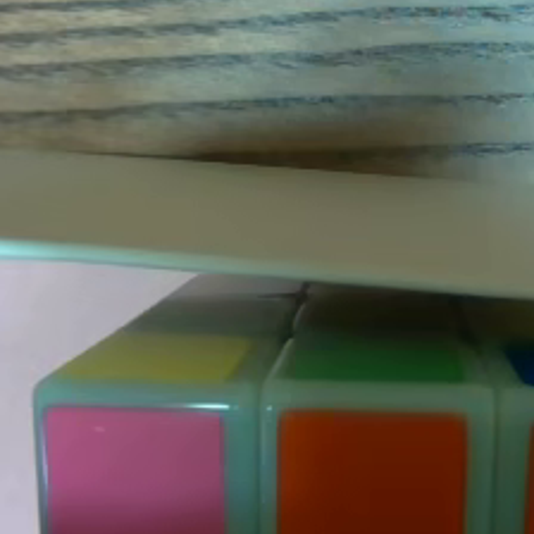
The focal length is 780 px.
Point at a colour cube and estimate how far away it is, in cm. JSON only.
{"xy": [146, 406], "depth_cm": 6.1}
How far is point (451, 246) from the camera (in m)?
0.081
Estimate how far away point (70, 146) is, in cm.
15.9
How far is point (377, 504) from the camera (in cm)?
6.2
